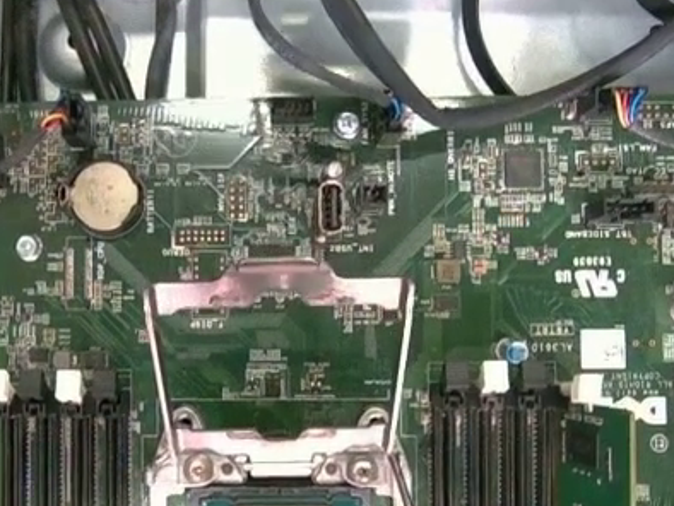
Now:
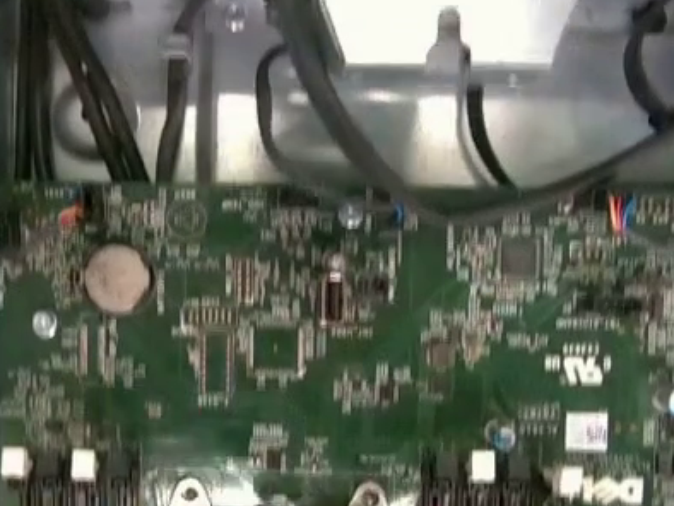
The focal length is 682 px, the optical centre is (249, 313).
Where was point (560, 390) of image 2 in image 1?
[573, 305]
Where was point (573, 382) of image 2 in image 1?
[587, 296]
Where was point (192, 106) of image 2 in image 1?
[181, 31]
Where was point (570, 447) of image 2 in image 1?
[586, 365]
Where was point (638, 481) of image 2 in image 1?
[661, 400]
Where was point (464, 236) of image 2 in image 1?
[465, 147]
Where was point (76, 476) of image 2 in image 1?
[61, 400]
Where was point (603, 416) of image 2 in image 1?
[619, 332]
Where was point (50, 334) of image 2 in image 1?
[35, 258]
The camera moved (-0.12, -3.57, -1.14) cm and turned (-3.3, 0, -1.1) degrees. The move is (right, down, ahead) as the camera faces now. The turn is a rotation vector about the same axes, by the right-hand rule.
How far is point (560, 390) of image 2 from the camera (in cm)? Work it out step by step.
Same point in image 1: (573, 305)
Lens distortion: small
Without the rotation = (573, 305) rotated by (3.3, 0, 1.1) degrees = (574, 272)
Disparity in y = 272 - 390 = -118 px
Pixels from centre = 272 - 313 = -41 px
Depth = (focal length * move down - pixels from centre * move ahead) / disparity = (682 * (-3.57) - (-41) * (-1.14)) / (-118) = (-2434.74 - 46.74) / (-118) = -2481.48 / (-118) = 21.0 cm
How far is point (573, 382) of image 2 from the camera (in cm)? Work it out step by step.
Same point in image 1: (587, 296)
Lens distortion: small
Without the rotation = (587, 296) rotated by (3.3, 0, 1.1) degrees = (589, 263)
Disparity in y = 263 - 382 = -119 px
Pixels from centre = 263 - 313 = -50 px
Depth = (focal length * move down - pixels from centre * move ahead) / disparity = (682 * (-3.57) - (-50) * (-1.14)) / (-119) = (-2434.74 - 57) / (-119) = -2491.74 / (-119) = 20.9 cm
